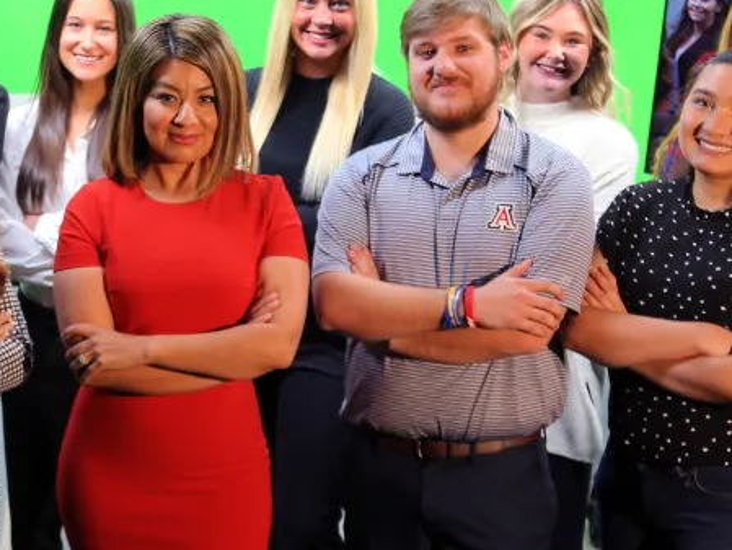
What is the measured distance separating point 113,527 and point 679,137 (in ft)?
3.85

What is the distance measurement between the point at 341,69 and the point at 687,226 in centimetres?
86

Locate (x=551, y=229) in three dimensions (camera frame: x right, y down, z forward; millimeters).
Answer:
(305, -74, 2662)

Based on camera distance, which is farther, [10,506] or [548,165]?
[10,506]

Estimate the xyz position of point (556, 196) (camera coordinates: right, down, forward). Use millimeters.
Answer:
(314, -128, 2678)

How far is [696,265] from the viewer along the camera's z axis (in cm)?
271

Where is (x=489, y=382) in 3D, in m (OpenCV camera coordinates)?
(0.21, 0.18, 2.68)

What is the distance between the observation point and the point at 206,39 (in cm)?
257

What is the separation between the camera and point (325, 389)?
315 centimetres

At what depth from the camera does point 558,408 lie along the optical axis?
2.78 m

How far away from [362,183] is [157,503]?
66cm

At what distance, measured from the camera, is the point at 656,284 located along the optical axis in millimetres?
2733

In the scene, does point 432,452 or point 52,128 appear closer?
point 432,452

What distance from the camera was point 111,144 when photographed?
2604 mm

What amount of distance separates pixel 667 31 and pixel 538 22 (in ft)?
5.07

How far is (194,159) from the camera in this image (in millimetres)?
2603

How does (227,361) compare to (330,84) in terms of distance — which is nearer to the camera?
(227,361)

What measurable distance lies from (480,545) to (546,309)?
43cm

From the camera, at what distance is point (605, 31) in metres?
3.31

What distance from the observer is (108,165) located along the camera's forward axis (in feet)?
8.60

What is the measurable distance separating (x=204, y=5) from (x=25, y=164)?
2.40 metres
